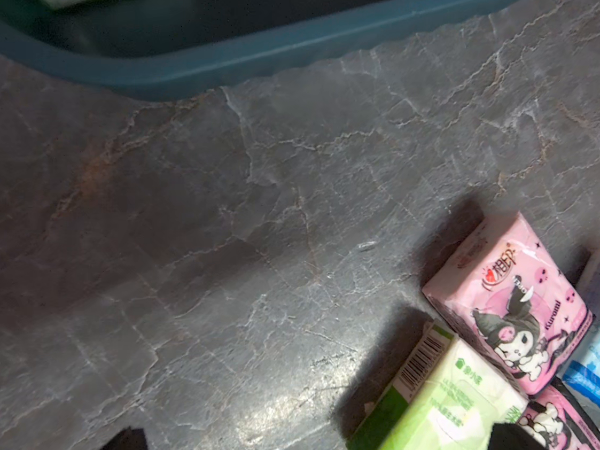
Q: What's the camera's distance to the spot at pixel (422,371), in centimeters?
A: 16.0
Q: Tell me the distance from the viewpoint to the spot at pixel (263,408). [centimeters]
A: 16.9
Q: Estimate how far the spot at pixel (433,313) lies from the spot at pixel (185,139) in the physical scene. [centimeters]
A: 14.4
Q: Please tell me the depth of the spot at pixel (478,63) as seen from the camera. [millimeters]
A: 182
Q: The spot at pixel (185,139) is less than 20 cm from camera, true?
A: Yes.
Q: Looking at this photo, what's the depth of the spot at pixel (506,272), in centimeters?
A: 15.9
